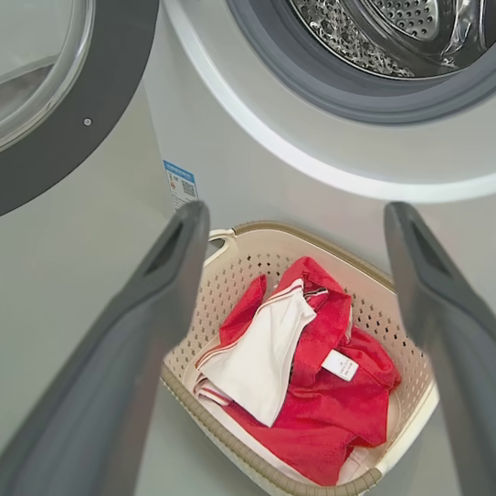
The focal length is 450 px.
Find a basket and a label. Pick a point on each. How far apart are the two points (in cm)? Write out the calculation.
Basket: at (261, 248), depth ≈ 56.5 cm
Label: at (184, 189), depth ≈ 66.7 cm
Difference across the image ≈ 14.4 cm
Depth difference = 66.7 − 56.5 = 10.2 cm
Straight-line distance = √(difference across the image² + depth difference²) = √(14.4² + 10.2²) = 17.6 cm
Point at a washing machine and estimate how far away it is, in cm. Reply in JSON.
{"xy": [42, 38], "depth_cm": 37.7}
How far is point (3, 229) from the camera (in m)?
0.771
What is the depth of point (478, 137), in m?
0.385
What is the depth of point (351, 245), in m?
0.517
